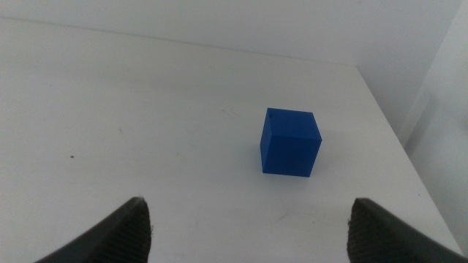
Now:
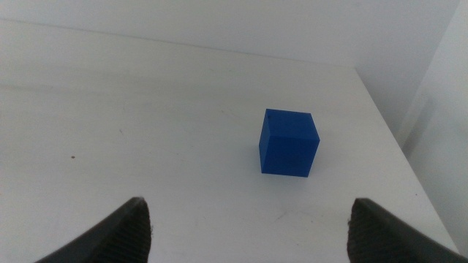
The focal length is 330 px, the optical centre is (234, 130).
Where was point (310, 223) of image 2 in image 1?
[312, 223]
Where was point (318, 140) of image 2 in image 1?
[320, 140]
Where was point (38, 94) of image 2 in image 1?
[37, 93]
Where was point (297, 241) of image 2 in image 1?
[299, 242]
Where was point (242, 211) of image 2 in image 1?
[243, 211]
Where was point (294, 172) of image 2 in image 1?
[296, 171]
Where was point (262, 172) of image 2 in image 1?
[264, 171]
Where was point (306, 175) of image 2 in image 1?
[308, 175]
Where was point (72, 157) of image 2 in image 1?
[71, 156]
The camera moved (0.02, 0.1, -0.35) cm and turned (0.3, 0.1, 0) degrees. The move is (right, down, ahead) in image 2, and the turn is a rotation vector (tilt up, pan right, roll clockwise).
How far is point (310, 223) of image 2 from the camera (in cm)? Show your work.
In image 1: (312, 223)
Lens distortion: small
Without the rotation = (312, 223) rotated by (-0.3, -0.1, 0) degrees = (312, 225)
Disparity in x = 312 - 310 = 2 px, too small to triangulate
Depth: about 31.2 cm
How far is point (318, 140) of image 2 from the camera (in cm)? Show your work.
In image 1: (320, 140)
Lens distortion: small
Without the rotation = (320, 140) rotated by (-0.3, -0.1, 0) degrees = (319, 142)
Disparity in y = 142 - 140 = 2 px, too small to triangulate
Depth: about 33.0 cm
